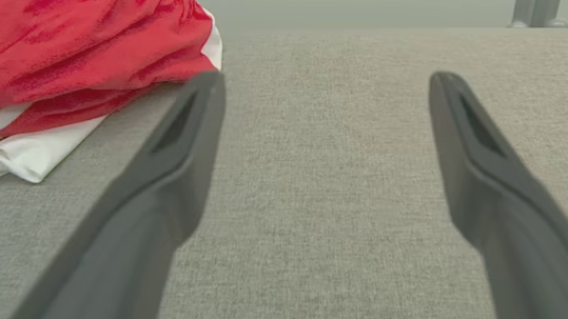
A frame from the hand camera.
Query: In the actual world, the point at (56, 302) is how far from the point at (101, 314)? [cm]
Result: 0.5 cm
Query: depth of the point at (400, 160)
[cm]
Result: 30.7 cm
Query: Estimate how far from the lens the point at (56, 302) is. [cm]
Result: 6.5 cm
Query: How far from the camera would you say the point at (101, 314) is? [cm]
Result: 6.7 cm
